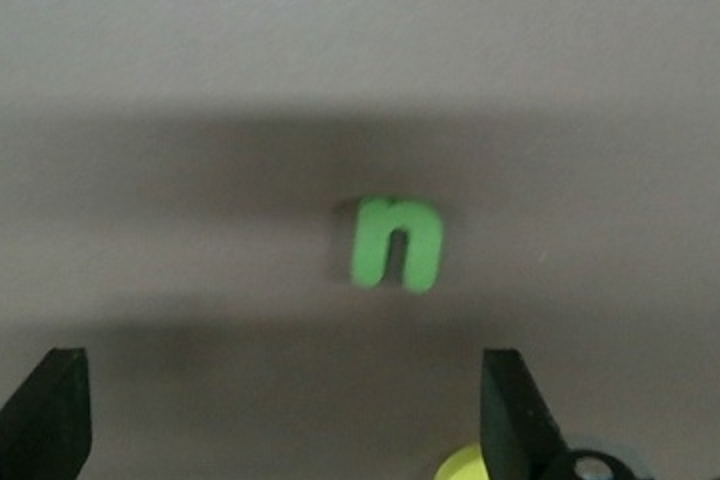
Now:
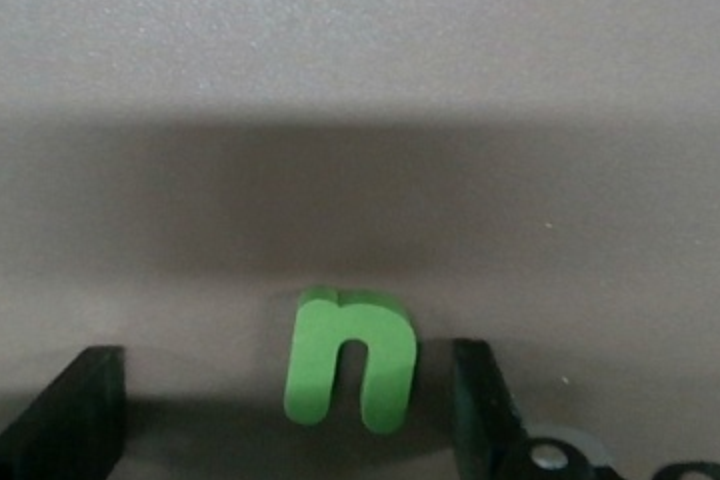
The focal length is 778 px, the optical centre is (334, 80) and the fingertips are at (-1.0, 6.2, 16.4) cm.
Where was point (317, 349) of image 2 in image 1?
[374, 234]
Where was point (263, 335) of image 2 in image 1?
[333, 226]
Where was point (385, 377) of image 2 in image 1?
[421, 252]
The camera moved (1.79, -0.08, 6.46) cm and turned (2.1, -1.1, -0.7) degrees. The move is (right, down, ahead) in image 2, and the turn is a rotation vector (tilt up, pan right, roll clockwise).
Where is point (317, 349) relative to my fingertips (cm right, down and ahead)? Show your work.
Same point in image 1: (374, 234)
Lens distortion: small
Corrected for the turn = (374, 234) rotated by (-2.1, 1.1, 0.7) degrees = (387, 265)
Shift in y = 265 − 349 = -84 px
Pixels from centre = 265 − 80 = 185 px
Depth = (focal length × move down − pixels from centre × move ahead) / shift = (778 × (-0.08) − 185 × 6.46) / (-84) = (-62.24 − 1195.1) / (-84) = -1257.34 / (-84) = 15.0 cm
Right of the camera = (x − centre x) × depth / focal length = (317 − 334) × 15.0 / 778 = -0.3 cm
Down from the camera = (y − centre y) × depth / focal length = (349 − 80) × 15.0 / 778 = 5.2 cm
From the fingertips = (right, down, depth) − fingertips = (-0.3, 5.2, 15.0) − (-1.0, 6.2, 16.4) = (0.7, -1.0, -1.4) cm
Between the fingers? maybe
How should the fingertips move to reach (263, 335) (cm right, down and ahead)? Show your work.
Same point in image 1: (333, 226)
Lens distortion: small
Corrected for the turn = (333, 226) rotated by (-2.1, 1.1, 0.7) degrees = (346, 256)
Shift in x = 346 − 263 = 83 px
Pixels from centre = 346 − 334 = 12 px
Depth = (focal length × move right − pixels from centre × move ahead) / shift = (778 × 1.79 − 12 × 6.46) / 83 = (1392.62 − 77.52) / 83 = 1315.1 / 83 = 15.8 cm
Right of the camera = (x − centre x) × depth / focal length = (263 − 334) × 15.8 / 778 = -1.4 cm
Down from the camera = (y − centre y) × depth / focal length = (335 − 80) × 15.8 / 778 = 5.2 cm
From the fingertips = (right, down, depth) − fingertips = (-1.4, 5.2, 15.8) − (-1.0, 6.2, 16.4) = (-0.4, -1.0, -0.6) cm
Between the fingers? maybe
